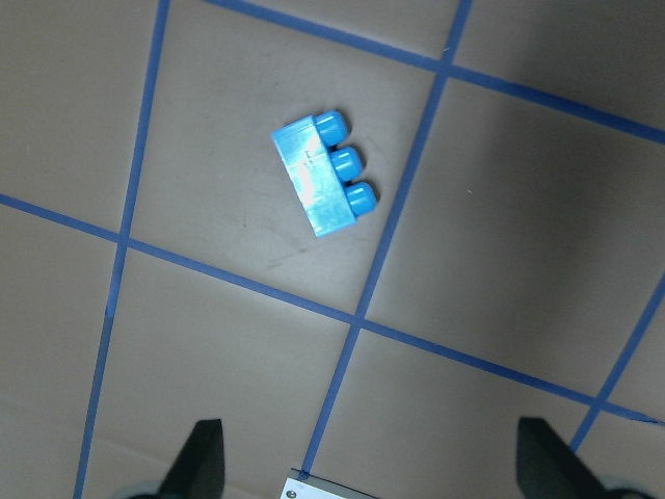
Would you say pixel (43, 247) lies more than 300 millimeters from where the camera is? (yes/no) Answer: yes
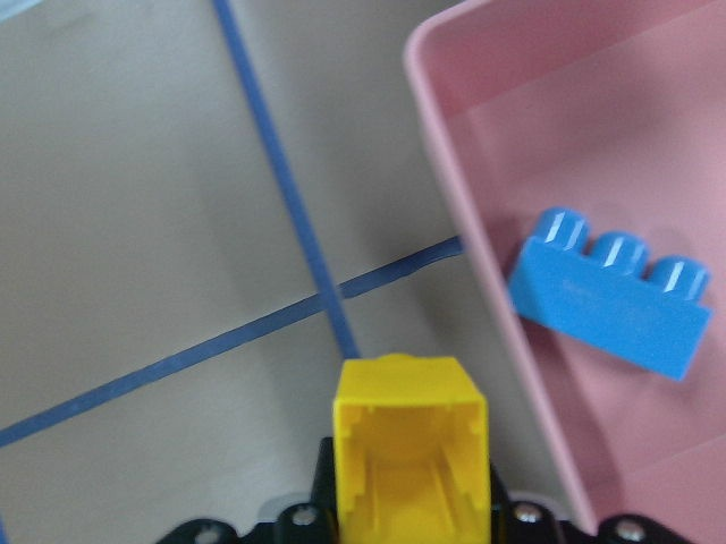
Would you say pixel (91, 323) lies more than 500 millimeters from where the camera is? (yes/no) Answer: no
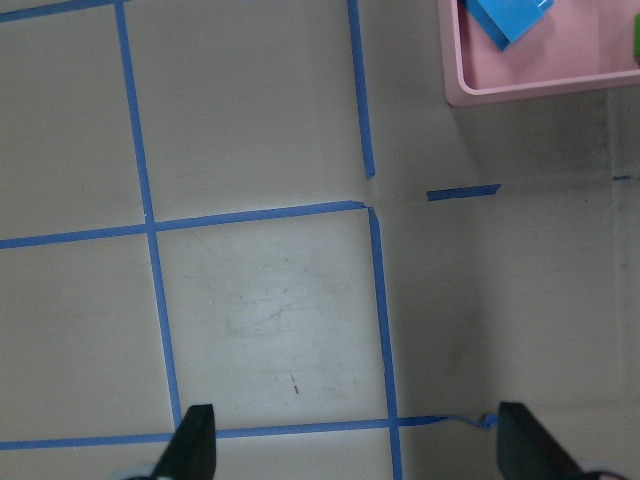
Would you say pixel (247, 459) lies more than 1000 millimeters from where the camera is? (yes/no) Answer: no
